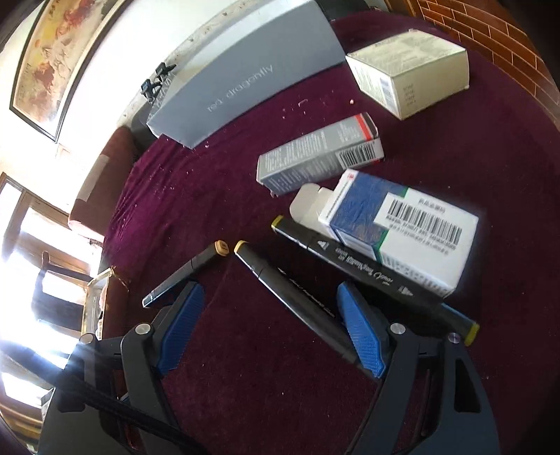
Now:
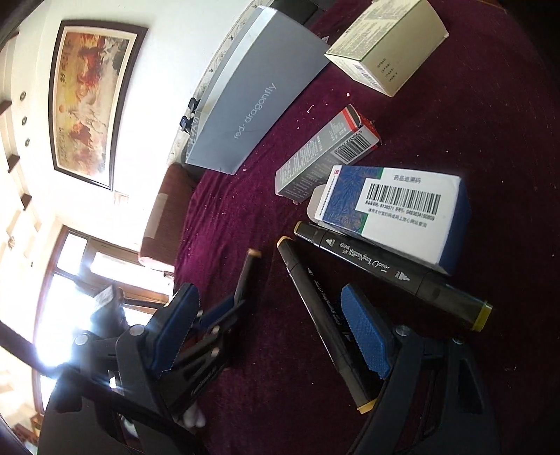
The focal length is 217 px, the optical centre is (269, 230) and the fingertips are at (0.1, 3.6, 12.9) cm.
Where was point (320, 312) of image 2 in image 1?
[304, 308]
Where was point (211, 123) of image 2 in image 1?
[186, 90]
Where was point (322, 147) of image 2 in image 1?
[327, 145]
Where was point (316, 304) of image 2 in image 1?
[298, 301]
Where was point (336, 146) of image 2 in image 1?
[343, 148]
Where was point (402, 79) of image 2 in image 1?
[415, 108]
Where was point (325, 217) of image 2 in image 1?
[333, 221]
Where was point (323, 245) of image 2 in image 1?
[312, 247]
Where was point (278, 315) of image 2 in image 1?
[238, 315]
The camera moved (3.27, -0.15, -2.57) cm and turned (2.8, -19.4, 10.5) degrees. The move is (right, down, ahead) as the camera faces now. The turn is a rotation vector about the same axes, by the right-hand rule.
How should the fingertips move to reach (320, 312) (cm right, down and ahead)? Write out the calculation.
Same point in image 1: (304, 308)
Lens distortion: small
Corrected for the turn = (304, 308) rotated by (-2.8, 19.4, -10.5) degrees = (406, 316)
Shift in x = 406 - 320 = 86 px
Pixels from centre = 406 - 269 = 137 px
Depth = (focal length * move right - pixels from centre * move ahead) / shift = (217 * 3.27 - 137 * (-2.57)) / 86 = (709.59 - (-352.09)) / 86 = 1061.68 / 86 = 12.3 cm
Right of the camera ~ 3.1 cm
Down from the camera ~ 5.0 cm
Offset = (right, down, depth) - fingertips = (3.1, 5.0, 12.3) - (0.1, 3.6, 12.9) = (3.0, 1.4, -0.6) cm
Would closing now pinch that exact spot? maybe
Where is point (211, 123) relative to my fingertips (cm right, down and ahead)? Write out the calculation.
Same point in image 1: (186, 90)
Lens distortion: too large to triangulate
Depth ~ 27.6 cm
Right of the camera ~ -8.3 cm
Down from the camera ~ -15.4 cm
Offset = (right, down, depth) - fingertips = (-8.3, -15.4, 27.6) - (0.1, 3.6, 12.9) = (-8.4, -19.0, 14.7) cm
Would closing now pinch that exact spot? no
